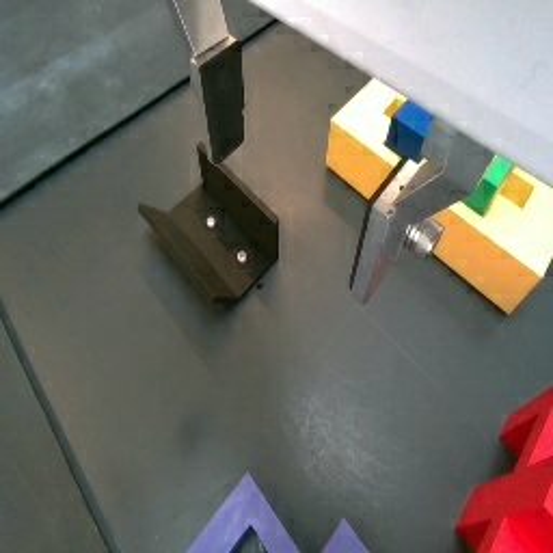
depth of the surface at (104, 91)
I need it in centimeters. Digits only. 43.5
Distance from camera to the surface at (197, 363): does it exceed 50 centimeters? No.
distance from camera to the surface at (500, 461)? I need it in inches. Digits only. 10.8
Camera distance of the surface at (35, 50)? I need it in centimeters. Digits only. 39.9
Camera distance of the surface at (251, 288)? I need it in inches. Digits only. 13.6
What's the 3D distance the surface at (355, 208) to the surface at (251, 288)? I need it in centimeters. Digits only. 14.3
